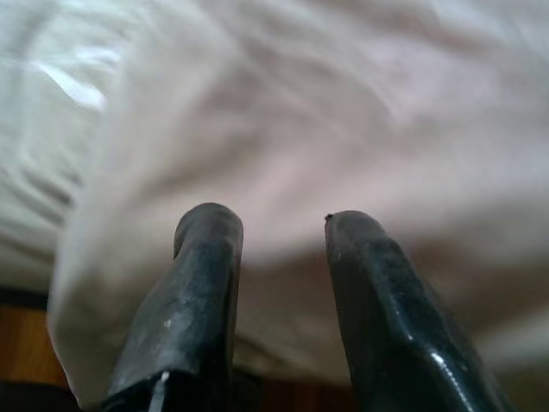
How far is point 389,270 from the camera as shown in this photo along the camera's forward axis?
65 mm

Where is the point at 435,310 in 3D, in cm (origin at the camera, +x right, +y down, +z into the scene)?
(2.7, 1.8, 5.8)

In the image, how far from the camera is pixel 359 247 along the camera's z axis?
74 mm

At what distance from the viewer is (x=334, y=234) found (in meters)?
0.094

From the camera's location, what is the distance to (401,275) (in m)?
0.064

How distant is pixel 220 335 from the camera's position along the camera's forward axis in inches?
2.22

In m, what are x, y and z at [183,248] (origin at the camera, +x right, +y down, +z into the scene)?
(-0.019, 0.009, 0.073)

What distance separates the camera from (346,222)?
90 mm

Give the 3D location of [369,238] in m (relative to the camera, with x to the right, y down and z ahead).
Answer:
(0.020, 0.007, 0.075)

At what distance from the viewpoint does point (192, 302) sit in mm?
57

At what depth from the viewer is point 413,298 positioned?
0.196 ft

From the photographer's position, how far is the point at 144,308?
6.2 centimetres
